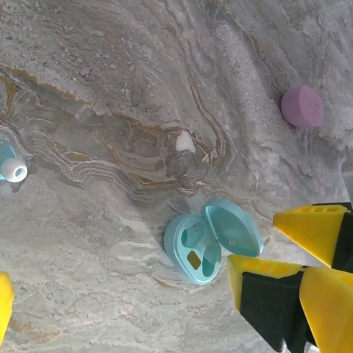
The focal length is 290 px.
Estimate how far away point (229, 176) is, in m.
0.271
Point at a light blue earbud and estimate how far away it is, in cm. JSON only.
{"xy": [4, 160], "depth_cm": 14.3}
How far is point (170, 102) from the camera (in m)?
0.230
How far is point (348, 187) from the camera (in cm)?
17.2
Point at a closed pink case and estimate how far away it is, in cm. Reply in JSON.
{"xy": [301, 106], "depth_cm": 31.0}
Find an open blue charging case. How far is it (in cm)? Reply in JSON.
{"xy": [211, 239], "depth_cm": 22.7}
